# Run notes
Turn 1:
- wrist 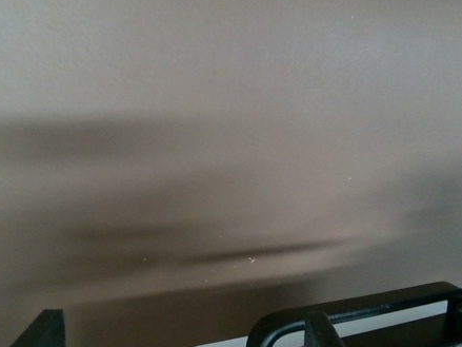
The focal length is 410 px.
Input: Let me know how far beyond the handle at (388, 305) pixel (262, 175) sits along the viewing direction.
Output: Approx. 12.0 cm.
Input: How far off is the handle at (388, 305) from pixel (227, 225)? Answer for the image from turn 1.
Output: Approx. 15.3 cm.
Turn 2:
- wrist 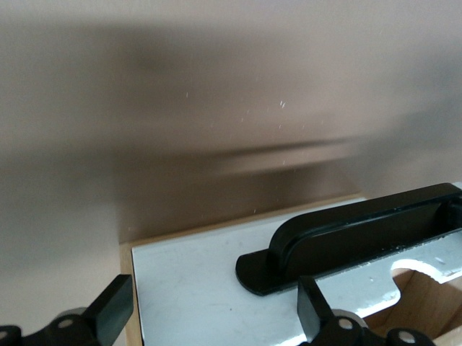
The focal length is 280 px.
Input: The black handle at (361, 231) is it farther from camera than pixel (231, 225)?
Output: Nope.
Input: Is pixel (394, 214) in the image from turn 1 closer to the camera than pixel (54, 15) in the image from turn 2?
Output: Nope.
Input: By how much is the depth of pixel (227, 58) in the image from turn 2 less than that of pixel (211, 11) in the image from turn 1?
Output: 7.1 cm.
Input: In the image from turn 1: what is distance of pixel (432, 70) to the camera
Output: Approx. 44.2 cm.
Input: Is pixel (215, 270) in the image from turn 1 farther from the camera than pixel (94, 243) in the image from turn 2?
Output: Yep.
